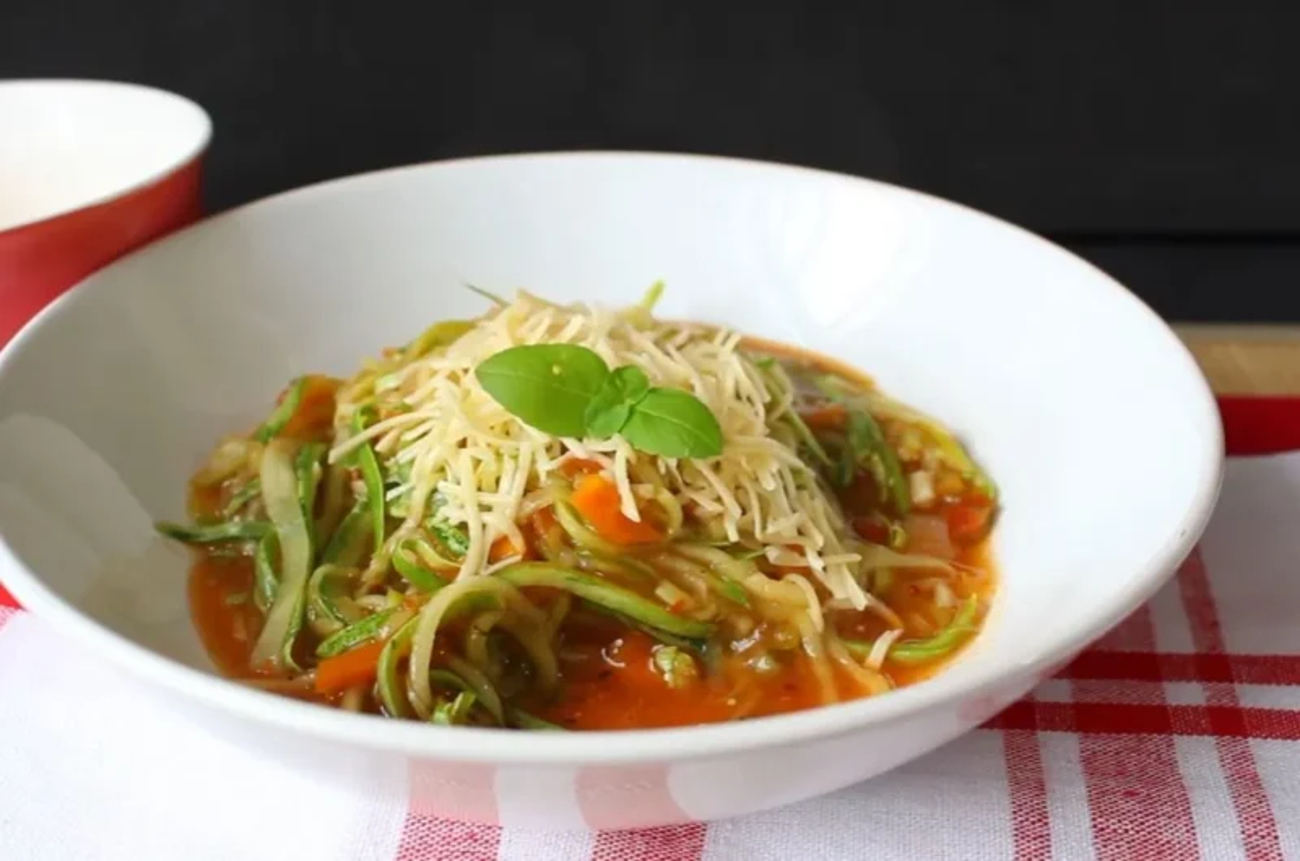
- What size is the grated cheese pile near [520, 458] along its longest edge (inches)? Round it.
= 4
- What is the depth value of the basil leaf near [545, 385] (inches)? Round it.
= 15
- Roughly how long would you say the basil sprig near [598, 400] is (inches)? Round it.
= 2
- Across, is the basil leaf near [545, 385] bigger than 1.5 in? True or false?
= False.
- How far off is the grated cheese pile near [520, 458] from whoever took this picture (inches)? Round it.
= 15
